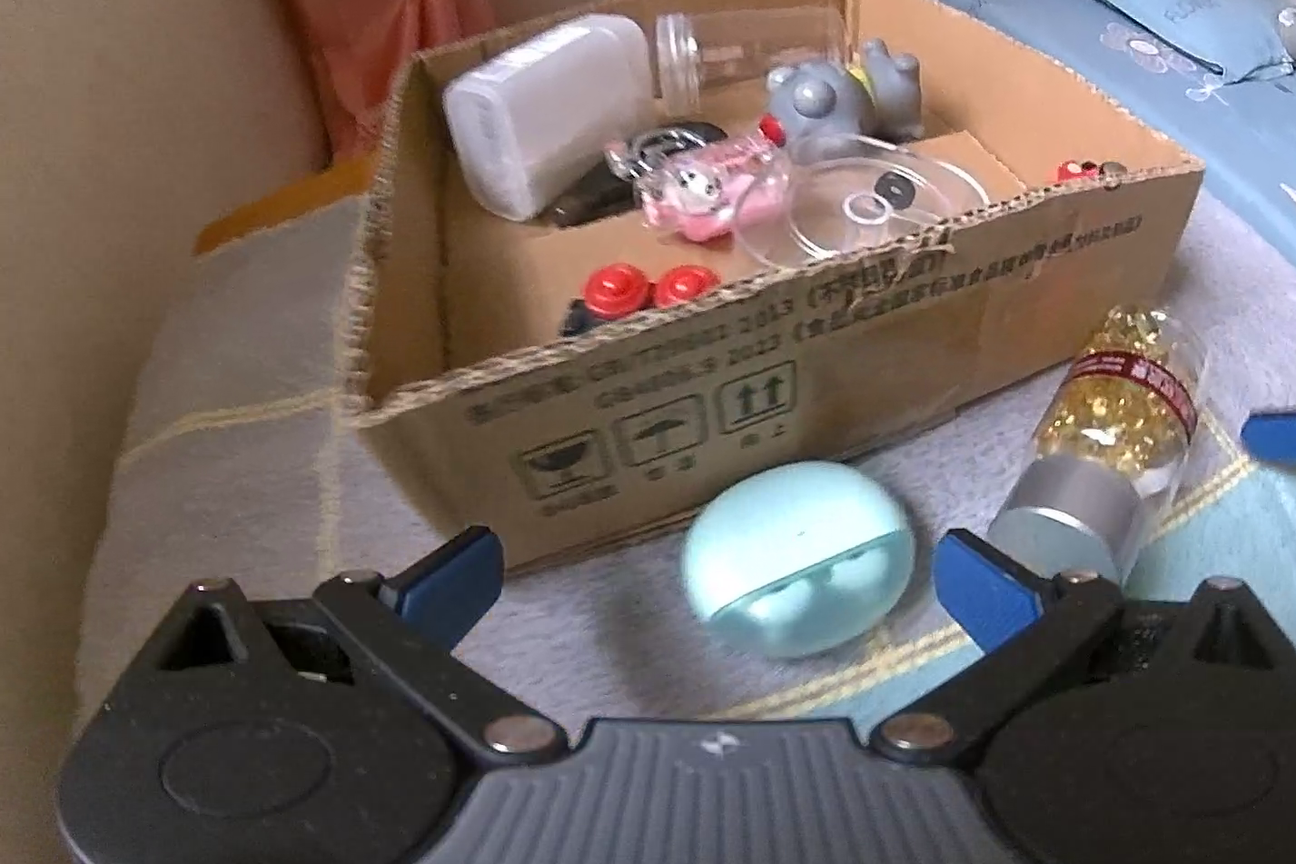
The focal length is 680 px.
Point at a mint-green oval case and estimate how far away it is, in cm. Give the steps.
Pixel: (799, 559)
Edges: (685, 596), (910, 525)
Span in pixels = √((910 − 685)² + (596 − 525)²) = 236 px
Actual span ≈ 5.9 cm
Depth = focal length × actual span ÷ span in pixels = 680 × 5.9 ÷ 236 = 17.0 cm
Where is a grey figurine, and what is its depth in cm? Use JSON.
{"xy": [845, 100], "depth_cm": 25.8}
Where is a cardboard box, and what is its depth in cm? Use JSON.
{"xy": [908, 345], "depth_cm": 16.9}
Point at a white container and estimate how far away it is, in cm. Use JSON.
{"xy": [545, 114], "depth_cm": 24.4}
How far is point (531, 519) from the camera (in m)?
0.163
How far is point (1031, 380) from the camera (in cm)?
21.6
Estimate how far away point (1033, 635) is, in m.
0.077
